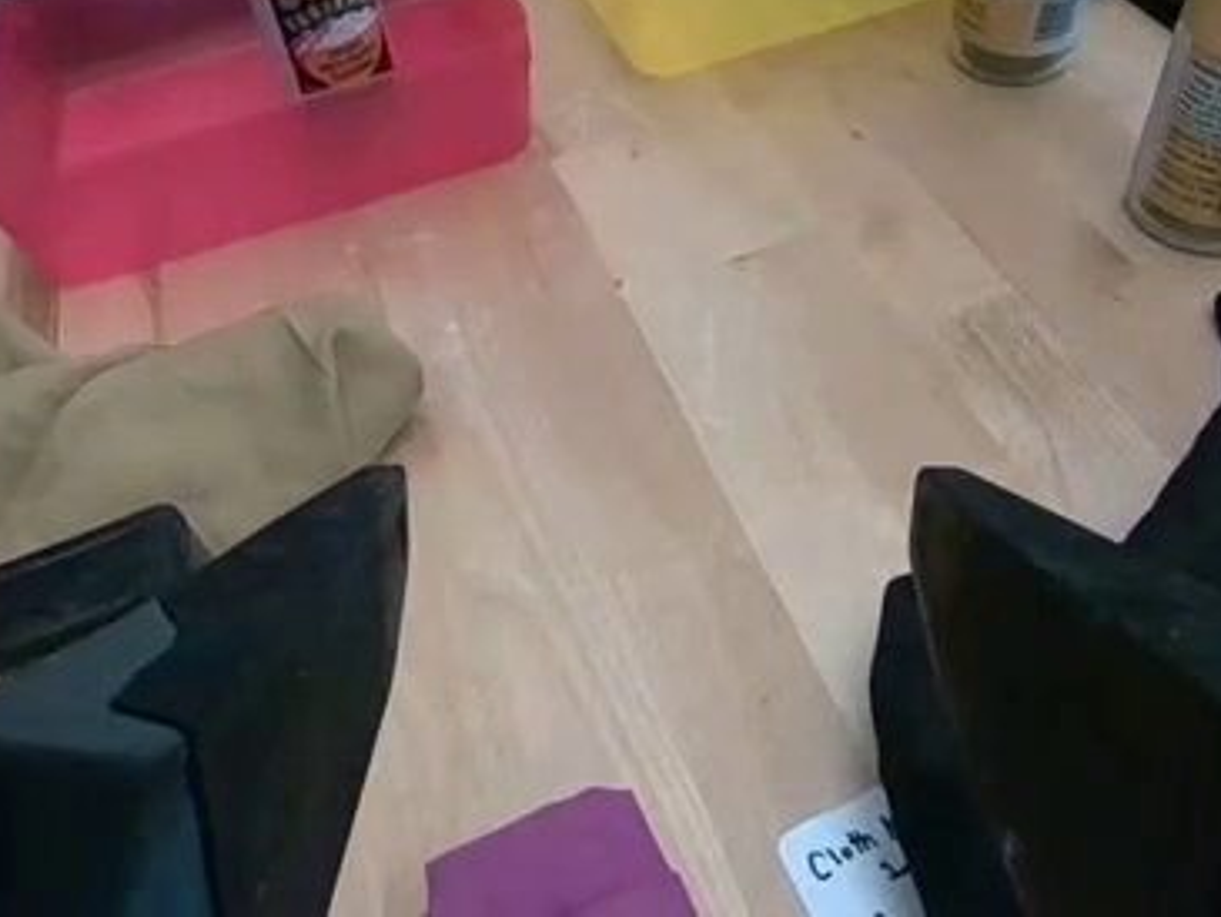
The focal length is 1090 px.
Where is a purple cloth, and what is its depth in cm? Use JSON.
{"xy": [570, 865], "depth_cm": 27.9}
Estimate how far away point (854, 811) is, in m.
0.30
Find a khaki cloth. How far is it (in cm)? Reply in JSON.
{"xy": [21, 443], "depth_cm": 39.4}
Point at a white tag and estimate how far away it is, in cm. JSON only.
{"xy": [844, 861], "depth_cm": 29.0}
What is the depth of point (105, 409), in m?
0.38
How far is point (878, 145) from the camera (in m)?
0.49
